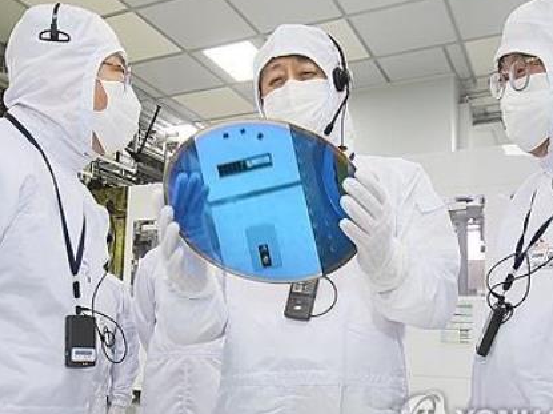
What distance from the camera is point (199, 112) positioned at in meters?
5.73

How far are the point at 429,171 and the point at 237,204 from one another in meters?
2.75

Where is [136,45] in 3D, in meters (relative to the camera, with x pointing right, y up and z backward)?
(-1.05, 1.22, -4.41)

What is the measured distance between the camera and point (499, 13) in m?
3.85

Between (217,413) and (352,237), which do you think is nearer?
(352,237)

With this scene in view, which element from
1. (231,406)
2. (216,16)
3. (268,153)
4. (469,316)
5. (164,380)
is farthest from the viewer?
(216,16)

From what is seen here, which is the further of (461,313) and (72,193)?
(461,313)

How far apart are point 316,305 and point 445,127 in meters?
3.95

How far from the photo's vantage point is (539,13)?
135 cm

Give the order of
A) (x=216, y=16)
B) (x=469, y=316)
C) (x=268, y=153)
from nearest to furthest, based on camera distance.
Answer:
(x=268, y=153)
(x=469, y=316)
(x=216, y=16)

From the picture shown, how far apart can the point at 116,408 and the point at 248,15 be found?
8.84 feet

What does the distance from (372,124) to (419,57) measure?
0.81 m

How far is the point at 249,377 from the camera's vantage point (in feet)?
4.05

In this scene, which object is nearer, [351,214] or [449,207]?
[351,214]

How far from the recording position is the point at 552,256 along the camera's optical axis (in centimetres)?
118

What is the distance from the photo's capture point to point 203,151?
3.35ft

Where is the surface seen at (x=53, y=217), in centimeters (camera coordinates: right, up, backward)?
(-48, -2, -126)

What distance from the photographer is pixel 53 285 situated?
1.19m

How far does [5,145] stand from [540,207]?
1.20 meters

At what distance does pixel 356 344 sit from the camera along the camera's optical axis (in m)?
1.21

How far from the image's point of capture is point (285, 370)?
1208 millimetres

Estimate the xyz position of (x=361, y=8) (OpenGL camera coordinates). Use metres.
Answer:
(0.56, 1.31, -3.83)

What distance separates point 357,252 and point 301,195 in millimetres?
181
